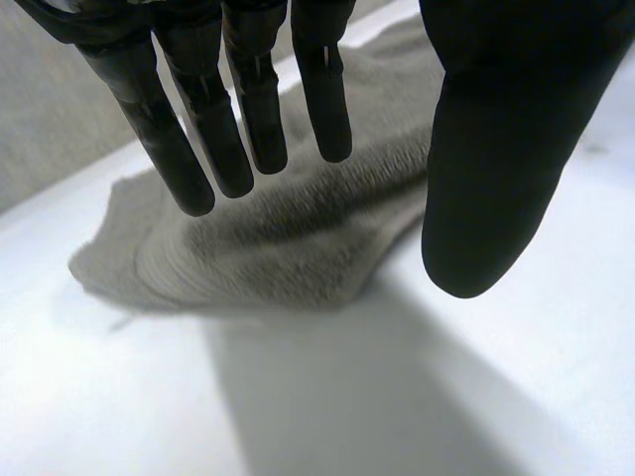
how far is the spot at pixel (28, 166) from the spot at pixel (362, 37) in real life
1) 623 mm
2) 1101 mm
1
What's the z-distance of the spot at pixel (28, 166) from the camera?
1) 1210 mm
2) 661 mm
2
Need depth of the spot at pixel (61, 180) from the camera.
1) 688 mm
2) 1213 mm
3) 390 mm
1
